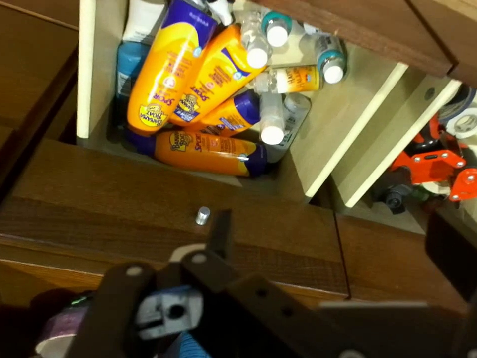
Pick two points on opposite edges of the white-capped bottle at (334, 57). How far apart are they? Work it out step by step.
Physical span ≈ 3.5 cm
Edges: (317, 60), (345, 56)
Span in pixels = √((345 - 317)² + (60 - 56)²) = 28 px
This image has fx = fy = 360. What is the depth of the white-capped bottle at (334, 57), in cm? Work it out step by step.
Depth = focal length × physical span / span in pixels = 360 × 3.5 / 28 = 45.0 cm
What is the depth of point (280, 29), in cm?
40.1
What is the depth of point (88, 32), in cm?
32.2
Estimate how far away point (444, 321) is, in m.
0.090
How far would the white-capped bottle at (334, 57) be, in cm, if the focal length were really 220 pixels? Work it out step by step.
Depth = focal length × physical span / span in pixels = 220 × 3.5 / 28 = 27.5 cm
